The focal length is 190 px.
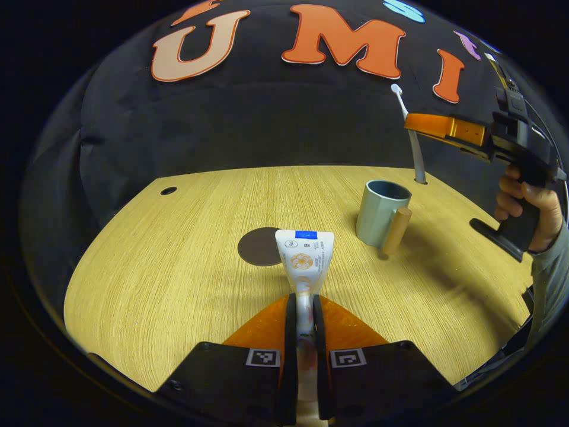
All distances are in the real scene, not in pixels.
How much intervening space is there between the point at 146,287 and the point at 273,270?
0.657 feet

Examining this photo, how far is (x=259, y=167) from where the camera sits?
0.600 meters

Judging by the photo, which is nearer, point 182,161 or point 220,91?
point 220,91

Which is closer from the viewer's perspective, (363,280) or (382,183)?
(363,280)

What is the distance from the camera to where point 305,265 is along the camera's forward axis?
13.7 centimetres

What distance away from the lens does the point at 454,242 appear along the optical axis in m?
0.248

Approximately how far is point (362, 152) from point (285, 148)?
259 mm

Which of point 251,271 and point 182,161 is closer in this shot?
point 251,271

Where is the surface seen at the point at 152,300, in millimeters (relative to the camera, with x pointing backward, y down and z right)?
(-188, 133, -186)

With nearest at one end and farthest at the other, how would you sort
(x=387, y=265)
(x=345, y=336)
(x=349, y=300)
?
1. (x=345, y=336)
2. (x=349, y=300)
3. (x=387, y=265)

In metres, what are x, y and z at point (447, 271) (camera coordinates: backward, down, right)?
(-0.199, 0.101, 0.249)

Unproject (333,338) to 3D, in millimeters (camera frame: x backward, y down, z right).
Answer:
(-75, 72, 23)

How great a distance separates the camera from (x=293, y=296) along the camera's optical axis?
129 mm

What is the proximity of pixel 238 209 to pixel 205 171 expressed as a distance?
322 mm

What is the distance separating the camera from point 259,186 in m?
0.470

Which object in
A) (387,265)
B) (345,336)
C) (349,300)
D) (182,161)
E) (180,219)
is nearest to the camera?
(345,336)

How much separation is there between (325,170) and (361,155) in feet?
0.516

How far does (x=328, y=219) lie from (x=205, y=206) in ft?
0.864

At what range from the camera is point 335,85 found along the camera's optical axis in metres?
0.401

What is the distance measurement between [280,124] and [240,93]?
160 millimetres

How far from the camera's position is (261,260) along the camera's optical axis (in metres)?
0.252

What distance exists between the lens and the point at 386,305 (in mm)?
175

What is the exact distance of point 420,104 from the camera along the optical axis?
0.421 metres
